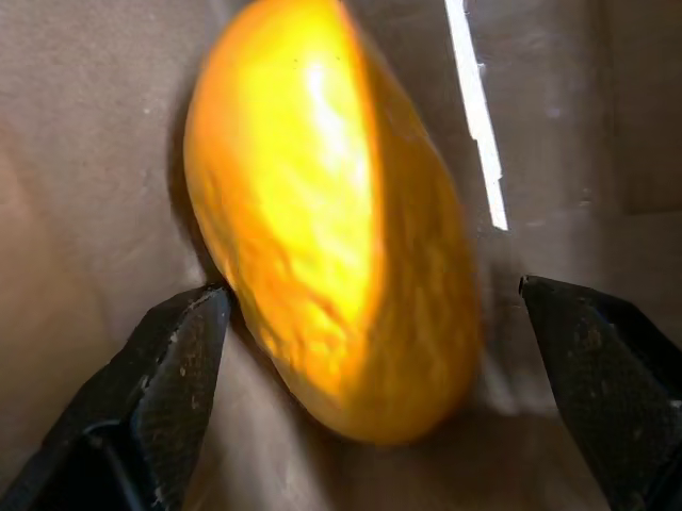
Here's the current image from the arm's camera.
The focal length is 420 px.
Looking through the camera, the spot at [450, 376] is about 8.5 centimeters away.
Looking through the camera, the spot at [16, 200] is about 7.8 centimeters away.
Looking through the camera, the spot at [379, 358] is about 7.8 centimeters away.
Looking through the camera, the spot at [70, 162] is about 8.6 centimeters away.
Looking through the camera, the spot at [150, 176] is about 9.8 centimeters away.
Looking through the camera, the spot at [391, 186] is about 7.2 centimeters away.
